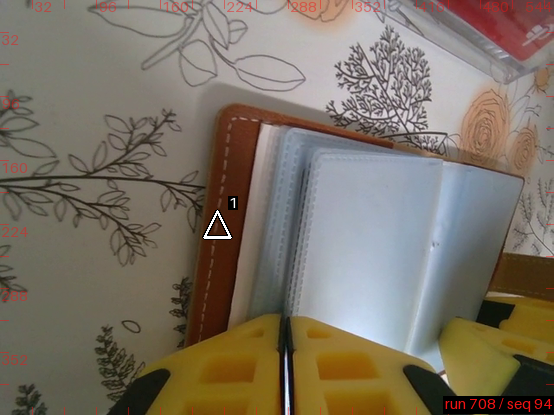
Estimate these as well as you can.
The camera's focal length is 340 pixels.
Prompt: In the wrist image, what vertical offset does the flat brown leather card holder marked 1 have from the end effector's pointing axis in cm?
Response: up: 3.4

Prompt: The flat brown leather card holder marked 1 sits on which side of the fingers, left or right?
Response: left

